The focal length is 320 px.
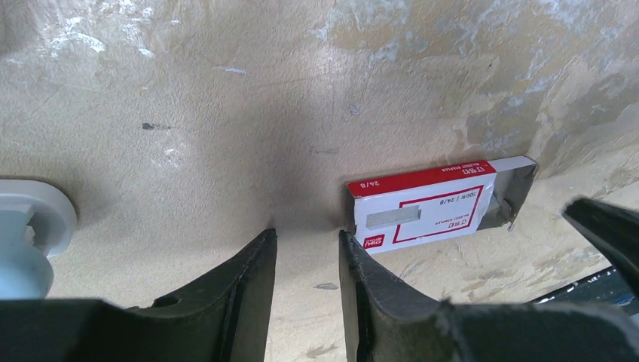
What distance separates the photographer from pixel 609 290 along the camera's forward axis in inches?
11.20

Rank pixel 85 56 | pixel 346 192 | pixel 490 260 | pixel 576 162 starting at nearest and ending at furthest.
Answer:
pixel 85 56
pixel 346 192
pixel 576 162
pixel 490 260

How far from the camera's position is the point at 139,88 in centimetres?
9.9

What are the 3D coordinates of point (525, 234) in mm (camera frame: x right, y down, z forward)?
(127, 32, 202)

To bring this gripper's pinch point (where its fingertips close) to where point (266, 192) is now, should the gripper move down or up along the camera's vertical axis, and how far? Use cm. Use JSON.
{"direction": "up", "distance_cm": 2.1}

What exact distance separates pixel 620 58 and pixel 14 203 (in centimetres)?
23.2

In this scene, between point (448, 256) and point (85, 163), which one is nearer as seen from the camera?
point (85, 163)

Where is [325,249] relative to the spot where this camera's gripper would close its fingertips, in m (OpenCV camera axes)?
(0.008, 0.009, 0.017)

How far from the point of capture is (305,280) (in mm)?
177

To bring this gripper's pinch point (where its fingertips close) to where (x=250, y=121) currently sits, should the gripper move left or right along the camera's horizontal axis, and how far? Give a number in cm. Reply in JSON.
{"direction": "left", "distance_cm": 1.8}

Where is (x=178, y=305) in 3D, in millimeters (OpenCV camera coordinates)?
(-31, 25, 67)

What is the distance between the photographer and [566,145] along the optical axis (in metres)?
0.161

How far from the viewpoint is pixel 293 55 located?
4.09 inches

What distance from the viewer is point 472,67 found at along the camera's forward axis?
12.2 centimetres

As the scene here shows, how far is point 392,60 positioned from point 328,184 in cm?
5.6

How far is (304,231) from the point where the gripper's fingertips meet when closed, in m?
0.006

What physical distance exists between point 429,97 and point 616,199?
0.558ft

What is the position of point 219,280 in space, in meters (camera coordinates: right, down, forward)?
(-0.028, 0.026, 0.087)

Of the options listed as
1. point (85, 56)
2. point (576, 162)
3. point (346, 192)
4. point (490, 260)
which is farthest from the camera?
point (490, 260)

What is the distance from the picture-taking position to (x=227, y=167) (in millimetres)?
123

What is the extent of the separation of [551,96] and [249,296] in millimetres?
147

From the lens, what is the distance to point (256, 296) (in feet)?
0.351

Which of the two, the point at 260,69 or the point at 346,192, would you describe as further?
the point at 346,192

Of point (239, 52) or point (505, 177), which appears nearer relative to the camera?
point (239, 52)

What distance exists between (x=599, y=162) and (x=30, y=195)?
0.838ft

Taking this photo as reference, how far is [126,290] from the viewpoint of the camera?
15.0 centimetres

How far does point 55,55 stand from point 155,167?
43 millimetres
